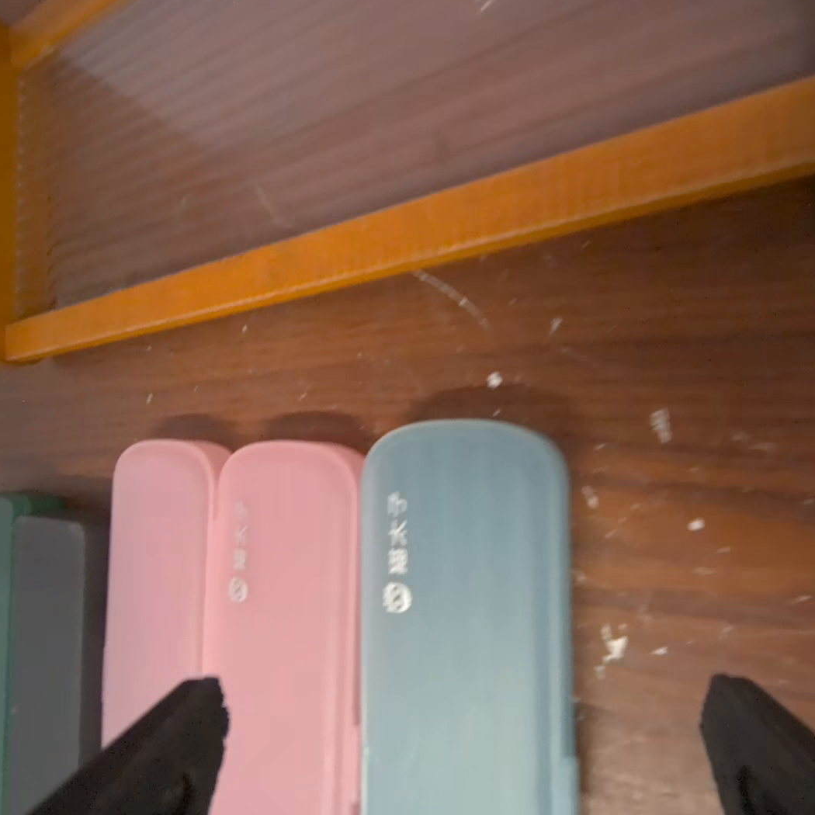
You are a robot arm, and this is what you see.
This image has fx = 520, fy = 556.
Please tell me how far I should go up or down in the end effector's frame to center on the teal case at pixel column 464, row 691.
down by 5.9 centimetres
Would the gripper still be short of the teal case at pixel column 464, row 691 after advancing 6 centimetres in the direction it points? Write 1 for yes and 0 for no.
0
